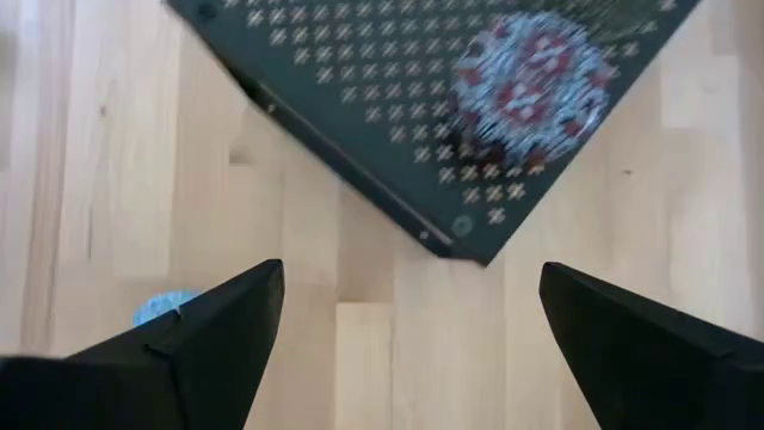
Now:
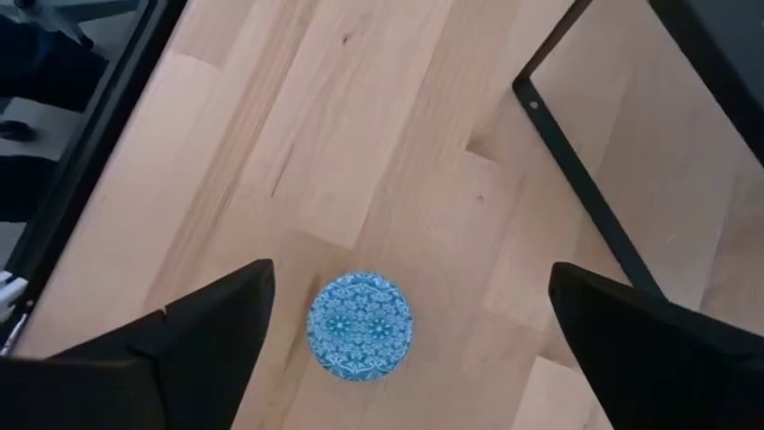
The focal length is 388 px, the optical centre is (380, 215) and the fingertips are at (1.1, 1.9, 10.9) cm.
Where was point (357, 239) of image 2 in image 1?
[169, 267]
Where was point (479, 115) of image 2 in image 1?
[231, 133]
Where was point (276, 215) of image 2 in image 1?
[98, 273]
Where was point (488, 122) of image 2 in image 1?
[240, 136]
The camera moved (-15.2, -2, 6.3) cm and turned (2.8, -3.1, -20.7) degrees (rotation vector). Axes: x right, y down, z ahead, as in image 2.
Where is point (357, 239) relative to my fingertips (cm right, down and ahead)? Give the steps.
In image 1: (169, 267)
Lens distortion: small
Without the rotation = (169, 267) rotated by (-2.8, 3.1, 20.7) degrees = (187, 212)
Disparity in x = 187 - 357 = -170 px
Pixels from centre = 187 - 380 = -193 px
Depth = (focal length · move right - pixels from centre · move ahead) / disparity = (388 · (-15.2) - (-193) · 6.3) / (-170) = (-5897.6 - (-1215.9)) / (-170) = -4681.7 / (-170) = 27.5 cm
Right of the camera = (x - centre x) · depth / focal length = (357 - 380) · 27.5 / 388 = -1.6 cm
Down from the camera = (y - centre y) · depth / focal length = (239 - 215) · 27.5 / 388 = 1.7 cm
Offset = (right, down, depth) - fingertips = (-1.6, 1.7, 27.5) - (1.1, 1.9, 10.9) = (-2.7, -0.2, 16.6) cm
Would the fingertips close on that exact spot? no
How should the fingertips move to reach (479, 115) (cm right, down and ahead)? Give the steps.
In image 1: (231, 133)
Lens distortion: small
Without the rotation = (231, 133) rotated by (-2.8, 3.1, 20.7) degrees = (290, 111)
Disparity in x = 290 - 479 = -189 px
Pixels from centre = 290 - 380 = -90 px
Depth = (focal length · move right - pixels from centre · move ahead) / disparity = (388 · (-15.2) - (-90) · 6.3) / (-189) = (-5897.6 - (-567)) / (-189) = -5330.6 / (-189) = 28.2 cm
Right of the camera = (x - centre x) · depth / focal length = (479 - 380) · 28.2 / 388 = 7.2 cm
Down from the camera = (y - centre y) · depth / focal length = (115 - 215) · 28.2 / 388 = -7.3 cm
Offset = (right, down, depth) - fingertips = (7.2, -7.3, 28.2) - (1.1, 1.9, 10.9) = (6.1, -9.2, 17.3) cm
Would the fingertips close on that exact spot? no
